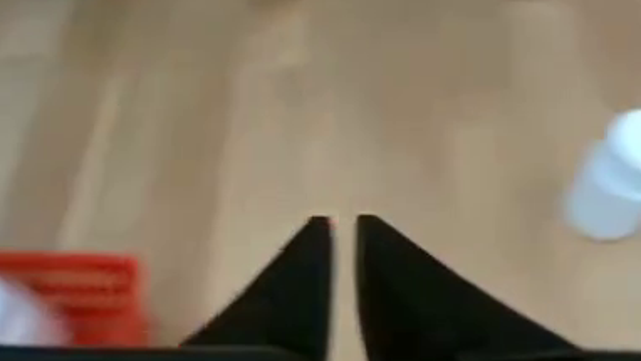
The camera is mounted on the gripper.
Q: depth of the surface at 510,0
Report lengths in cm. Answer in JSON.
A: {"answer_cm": 38.7}
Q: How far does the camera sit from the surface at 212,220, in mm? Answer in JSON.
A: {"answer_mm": 312}
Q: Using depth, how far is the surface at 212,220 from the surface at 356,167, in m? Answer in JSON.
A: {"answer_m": 0.090}
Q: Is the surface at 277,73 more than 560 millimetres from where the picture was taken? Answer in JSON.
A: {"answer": false}
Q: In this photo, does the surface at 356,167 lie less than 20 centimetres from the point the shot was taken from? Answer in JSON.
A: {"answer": false}
